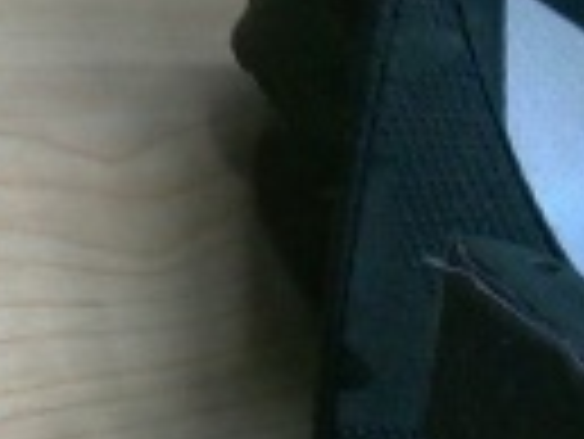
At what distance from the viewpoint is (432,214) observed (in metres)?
0.13

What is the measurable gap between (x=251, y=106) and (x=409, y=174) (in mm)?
118

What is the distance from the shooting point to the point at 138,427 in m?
0.17

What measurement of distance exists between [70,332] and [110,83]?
7.4 cm

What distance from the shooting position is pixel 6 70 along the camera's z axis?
0.687 ft

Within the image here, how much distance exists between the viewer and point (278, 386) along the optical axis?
188 mm

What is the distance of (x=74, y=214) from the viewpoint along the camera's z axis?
0.19 meters

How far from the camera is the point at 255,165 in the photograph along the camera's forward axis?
0.23m

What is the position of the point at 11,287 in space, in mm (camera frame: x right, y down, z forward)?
(-51, 12, 172)

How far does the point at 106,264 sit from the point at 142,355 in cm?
2.1

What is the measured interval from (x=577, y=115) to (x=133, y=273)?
112mm

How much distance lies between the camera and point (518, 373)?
91 mm

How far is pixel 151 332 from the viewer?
0.18m

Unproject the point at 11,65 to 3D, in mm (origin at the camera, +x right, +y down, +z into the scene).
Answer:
(-62, -34, 211)

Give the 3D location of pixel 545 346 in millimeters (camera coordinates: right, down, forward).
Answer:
(21, 11, 87)

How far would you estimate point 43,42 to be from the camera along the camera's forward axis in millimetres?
221

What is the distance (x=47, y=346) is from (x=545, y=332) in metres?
0.10
